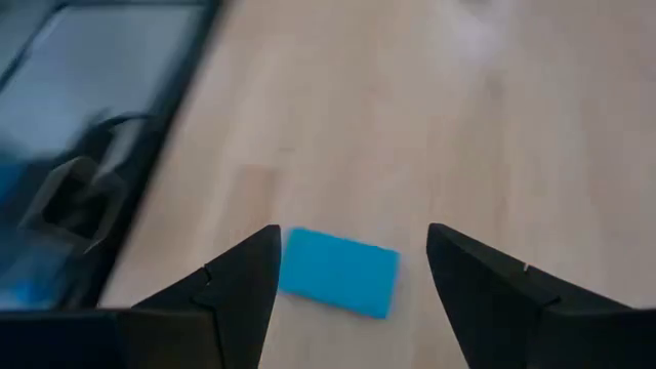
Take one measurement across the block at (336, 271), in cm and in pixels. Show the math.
True span ~ 3.6 cm
Endpoints: (328, 305), (345, 238)
Span in pixels = sqrt((345 - 328)**2 + (305 - 238)**2) = 69 px
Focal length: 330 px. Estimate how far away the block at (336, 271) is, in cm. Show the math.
Depth = focal length * true span / span in pixels = 330 * 3.6 / 69 = 17.2 cm
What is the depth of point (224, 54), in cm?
28.8
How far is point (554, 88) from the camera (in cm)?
23.2
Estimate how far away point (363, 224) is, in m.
0.205
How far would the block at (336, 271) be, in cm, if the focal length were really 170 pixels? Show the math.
Depth = focal length * true span / span in pixels = 170 * 3.6 / 69 = 8.9 cm
